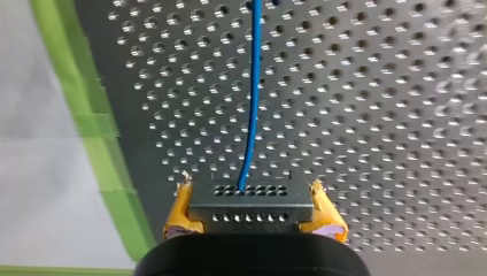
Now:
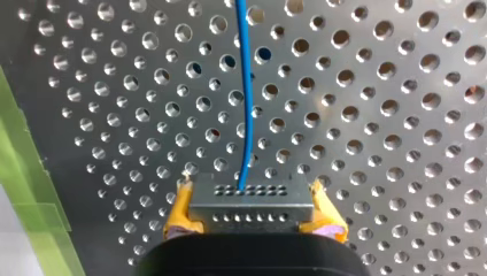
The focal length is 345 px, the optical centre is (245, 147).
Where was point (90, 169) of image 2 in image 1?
[138, 87]
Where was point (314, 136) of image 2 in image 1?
[309, 65]
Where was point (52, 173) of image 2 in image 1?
[108, 89]
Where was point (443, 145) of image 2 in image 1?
[399, 74]
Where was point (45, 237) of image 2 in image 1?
[97, 141]
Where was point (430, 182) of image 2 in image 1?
[388, 102]
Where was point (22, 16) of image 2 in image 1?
out of view
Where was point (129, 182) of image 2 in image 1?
[168, 97]
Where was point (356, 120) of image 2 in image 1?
[340, 54]
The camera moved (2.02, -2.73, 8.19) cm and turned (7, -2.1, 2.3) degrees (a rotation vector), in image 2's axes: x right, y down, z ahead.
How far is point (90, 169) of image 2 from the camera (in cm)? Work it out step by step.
Match in image 1: (138, 87)
Lens distortion: small
With the camera's turn undone = (138, 87) rotated by (-7, 2.1, -2.3) degrees = (152, 134)
Shift in x = 152 - 90 = 62 px
Pixels from centre = 152 - 245 = -93 px
Depth = (focal length * move right - pixels from centre * move ahead) / shift = (345 * 2.02 - (-93) * 8.19) / 62 = (696.9 - (-761.67)) / 62 = 1458.57 / 62 = 23.5 cm
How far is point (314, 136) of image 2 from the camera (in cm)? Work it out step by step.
Match in image 1: (309, 65)
Lens distortion: small
With the camera's turn undone = (309, 65) rotated by (-7, 2.1, -2.3) degrees = (318, 105)
Shift in y = 105 - 136 = -31 px
Pixels from centre = 105 - 147 = -42 px
Depth = (focal length * move down - pixels from centre * move ahead) / shift = (345 * (-2.73) - (-42) * 8.19) / (-31) = (-941.85 - (-343.98)) / (-31) = -597.87 / (-31) = 19.3 cm
